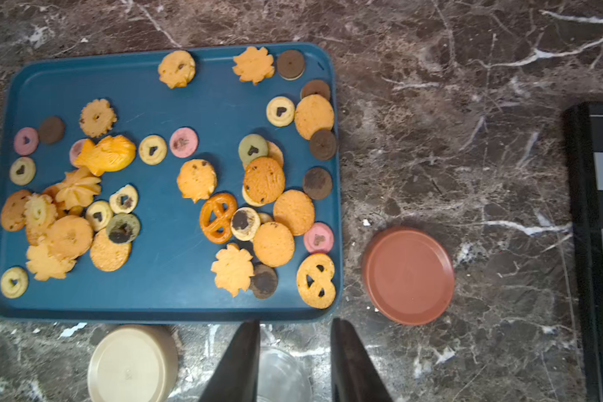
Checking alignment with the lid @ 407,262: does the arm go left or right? Right.
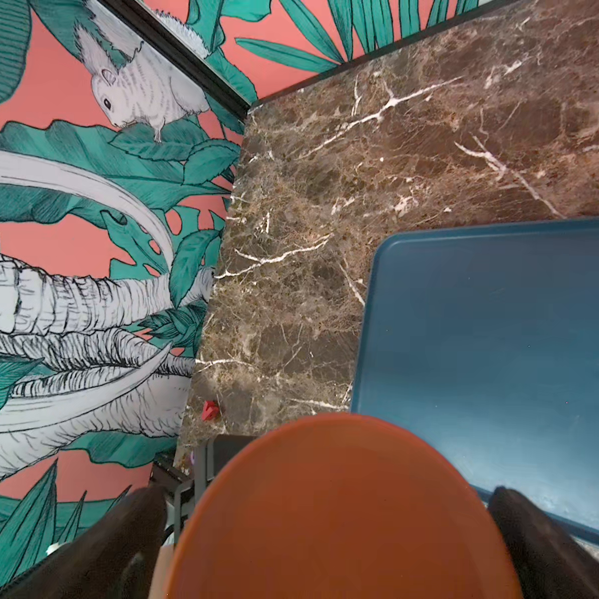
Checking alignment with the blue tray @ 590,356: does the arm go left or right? Right.
